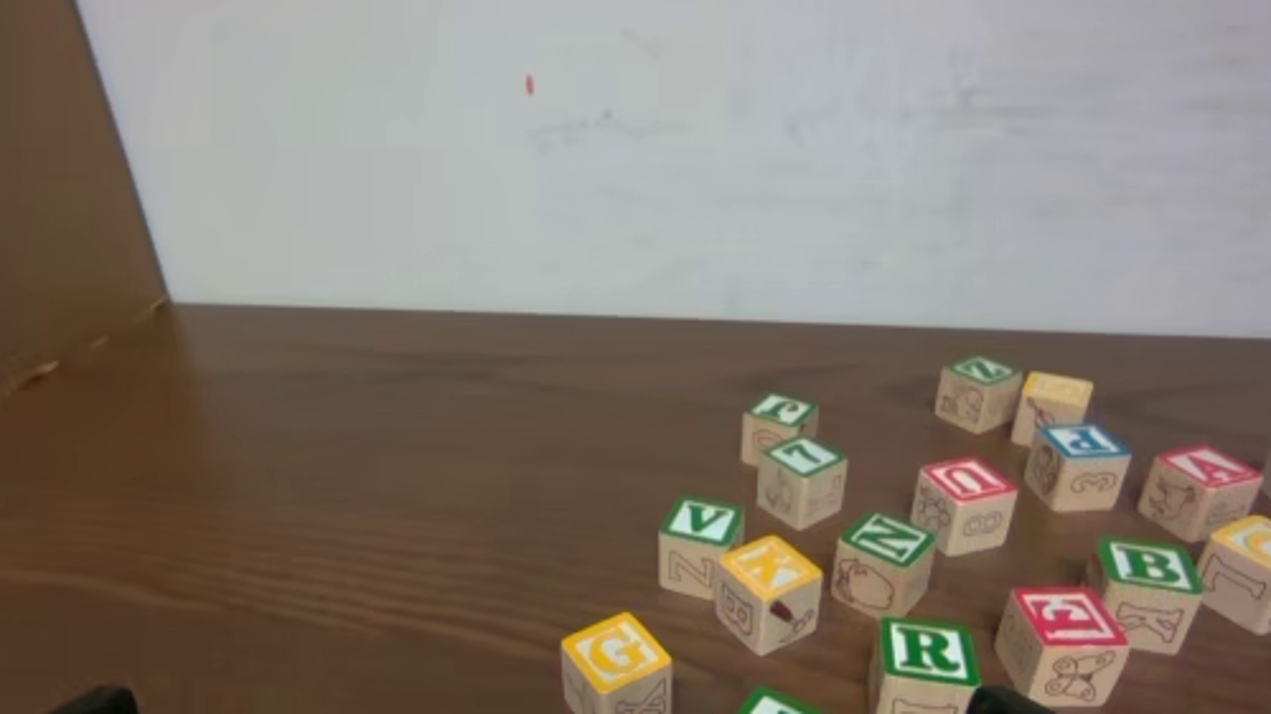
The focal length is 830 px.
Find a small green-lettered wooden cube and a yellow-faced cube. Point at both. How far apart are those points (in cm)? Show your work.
Small green-lettered wooden cube: pixel (924, 661), depth ≈ 27.8 cm
Yellow-faced cube: pixel (771, 580), depth ≈ 31.9 cm
Offset in the image plane ≈ 4.6 cm
Depth offset = 31.9 - 27.8 = 4.1 cm
Straight-line distance = √(offset in the image plane² + depth offset²) = √(4.6² + 4.1²) = 6.2 cm
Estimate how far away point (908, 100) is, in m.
0.510
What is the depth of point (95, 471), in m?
0.491
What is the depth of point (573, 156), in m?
0.581
